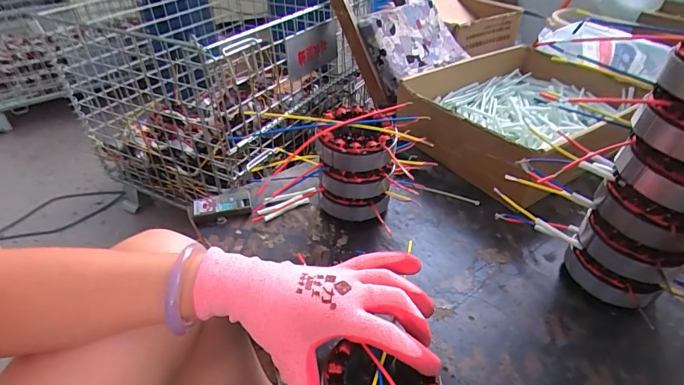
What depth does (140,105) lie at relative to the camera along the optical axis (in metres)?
1.145

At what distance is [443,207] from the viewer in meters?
0.491

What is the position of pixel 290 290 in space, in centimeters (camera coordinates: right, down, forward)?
(-3.7, 7.1, 28.6)

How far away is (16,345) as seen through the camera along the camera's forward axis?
0.292m

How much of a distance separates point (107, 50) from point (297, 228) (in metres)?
0.980

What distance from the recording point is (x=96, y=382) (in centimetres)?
32.1

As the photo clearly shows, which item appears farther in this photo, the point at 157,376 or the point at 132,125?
the point at 132,125

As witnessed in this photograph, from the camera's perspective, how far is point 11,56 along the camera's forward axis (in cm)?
185.0

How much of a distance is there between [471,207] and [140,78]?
39.56 inches

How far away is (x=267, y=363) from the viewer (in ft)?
2.024

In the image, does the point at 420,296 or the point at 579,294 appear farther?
the point at 579,294

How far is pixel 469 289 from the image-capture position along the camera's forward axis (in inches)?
15.52

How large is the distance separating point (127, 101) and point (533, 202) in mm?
1114

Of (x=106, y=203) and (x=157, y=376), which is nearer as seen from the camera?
(x=157, y=376)

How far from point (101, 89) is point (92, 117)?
5.12 inches

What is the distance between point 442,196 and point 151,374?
1.212 ft

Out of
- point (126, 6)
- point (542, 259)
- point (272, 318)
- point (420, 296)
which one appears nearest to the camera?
point (272, 318)

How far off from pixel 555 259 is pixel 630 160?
149 millimetres

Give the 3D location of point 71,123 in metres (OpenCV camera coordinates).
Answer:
(-1.184, -0.303, 1.742)

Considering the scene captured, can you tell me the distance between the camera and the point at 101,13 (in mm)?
1945

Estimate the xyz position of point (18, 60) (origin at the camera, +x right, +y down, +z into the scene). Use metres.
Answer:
(-1.498, -0.610, 1.851)

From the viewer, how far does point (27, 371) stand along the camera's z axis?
30.9cm

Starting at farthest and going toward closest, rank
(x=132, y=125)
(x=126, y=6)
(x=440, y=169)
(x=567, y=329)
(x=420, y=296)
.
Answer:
(x=126, y=6) > (x=132, y=125) > (x=440, y=169) > (x=567, y=329) > (x=420, y=296)
